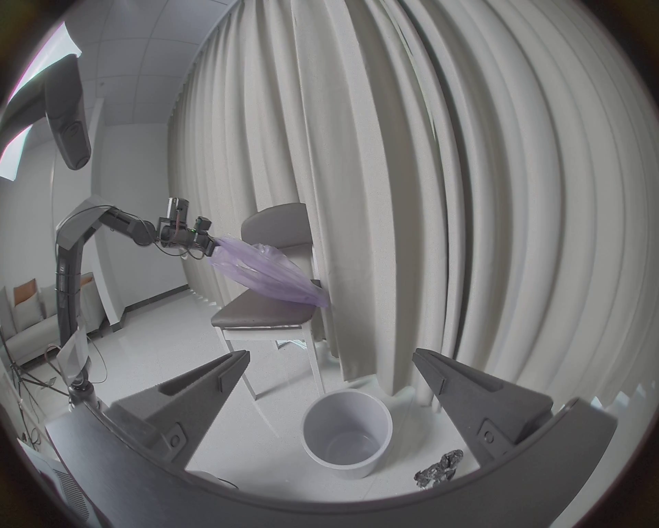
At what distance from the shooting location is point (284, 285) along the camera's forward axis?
54.9cm

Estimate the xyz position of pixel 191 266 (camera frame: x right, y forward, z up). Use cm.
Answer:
(-177.1, 193.3, -0.9)

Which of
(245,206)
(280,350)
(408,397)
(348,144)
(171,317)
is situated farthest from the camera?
(171,317)

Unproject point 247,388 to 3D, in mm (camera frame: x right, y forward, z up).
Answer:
(-357, 638, -539)

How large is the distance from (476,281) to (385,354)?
397 millimetres

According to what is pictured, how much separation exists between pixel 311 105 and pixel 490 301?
0.738m

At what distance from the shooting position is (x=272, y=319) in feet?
1.697

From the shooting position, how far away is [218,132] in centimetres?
80.1

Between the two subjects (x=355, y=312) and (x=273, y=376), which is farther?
(x=273, y=376)

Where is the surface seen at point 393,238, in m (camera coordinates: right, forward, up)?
(0.165, 0.436, 0.070)

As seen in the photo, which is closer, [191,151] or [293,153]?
[293,153]

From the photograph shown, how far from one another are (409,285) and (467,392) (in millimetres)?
467

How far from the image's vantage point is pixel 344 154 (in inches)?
18.72

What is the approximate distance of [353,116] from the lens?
1.443ft

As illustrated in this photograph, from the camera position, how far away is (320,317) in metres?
0.938

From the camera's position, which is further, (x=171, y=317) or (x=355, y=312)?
(x=171, y=317)

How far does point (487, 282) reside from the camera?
32.1cm

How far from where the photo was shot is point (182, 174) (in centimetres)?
131.2

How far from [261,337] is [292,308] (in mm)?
146

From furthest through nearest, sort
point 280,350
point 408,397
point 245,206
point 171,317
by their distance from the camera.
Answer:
point 171,317 > point 280,350 > point 245,206 > point 408,397

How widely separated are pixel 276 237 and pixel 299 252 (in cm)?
15.0

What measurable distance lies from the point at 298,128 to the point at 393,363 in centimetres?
92.0

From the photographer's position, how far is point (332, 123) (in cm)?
44.8
